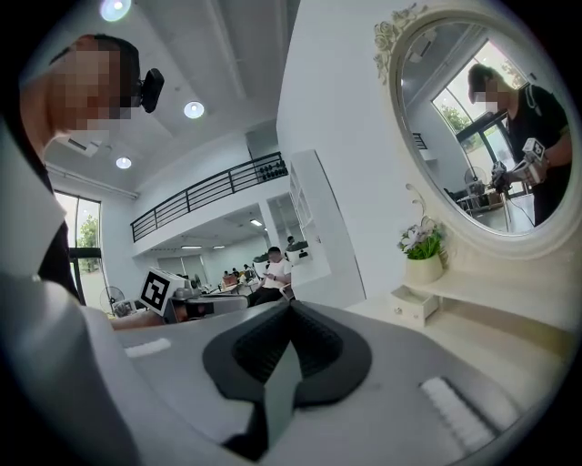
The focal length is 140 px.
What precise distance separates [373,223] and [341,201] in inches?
16.10

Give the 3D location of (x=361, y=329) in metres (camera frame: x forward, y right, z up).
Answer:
(0.063, 0.040, -0.055)

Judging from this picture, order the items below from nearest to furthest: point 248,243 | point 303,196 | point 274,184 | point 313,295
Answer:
1. point 313,295
2. point 303,196
3. point 274,184
4. point 248,243

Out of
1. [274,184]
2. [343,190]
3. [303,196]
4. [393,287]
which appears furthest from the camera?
[274,184]

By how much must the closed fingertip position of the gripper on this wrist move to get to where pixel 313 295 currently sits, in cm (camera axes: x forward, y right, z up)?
(101.8, 20.0, -49.0)

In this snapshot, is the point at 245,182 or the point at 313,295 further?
the point at 245,182

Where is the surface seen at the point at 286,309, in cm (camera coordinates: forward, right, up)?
(9.8, -0.3, -5.9)

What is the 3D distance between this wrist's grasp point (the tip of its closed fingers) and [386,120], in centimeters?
62.4

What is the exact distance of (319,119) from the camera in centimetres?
85.2

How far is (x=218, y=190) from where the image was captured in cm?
353.8

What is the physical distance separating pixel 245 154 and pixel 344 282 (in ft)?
14.157

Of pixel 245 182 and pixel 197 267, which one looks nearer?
pixel 245 182

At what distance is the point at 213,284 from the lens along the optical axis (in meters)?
5.741

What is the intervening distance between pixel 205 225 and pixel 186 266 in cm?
402.0

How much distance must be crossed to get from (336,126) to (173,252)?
24.382 ft

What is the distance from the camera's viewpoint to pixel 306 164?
1201 millimetres

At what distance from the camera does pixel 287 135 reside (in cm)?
200.6

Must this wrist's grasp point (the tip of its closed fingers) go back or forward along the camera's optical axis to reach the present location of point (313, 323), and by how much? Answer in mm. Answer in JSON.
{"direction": "back", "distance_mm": 28}

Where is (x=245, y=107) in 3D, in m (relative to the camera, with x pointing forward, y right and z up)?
(3.328, -1.452, 3.953)

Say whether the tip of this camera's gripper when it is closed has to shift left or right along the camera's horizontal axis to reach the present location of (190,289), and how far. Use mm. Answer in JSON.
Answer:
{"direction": "left", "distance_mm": 179}

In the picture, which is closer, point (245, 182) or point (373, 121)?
point (373, 121)

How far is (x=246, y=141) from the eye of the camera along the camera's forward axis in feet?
12.046

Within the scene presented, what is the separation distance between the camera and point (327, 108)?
2.239 feet

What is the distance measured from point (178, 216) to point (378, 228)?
4832 mm

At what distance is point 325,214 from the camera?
116.0cm

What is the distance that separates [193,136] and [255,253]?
4.960 metres

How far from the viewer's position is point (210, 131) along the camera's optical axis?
3448 millimetres
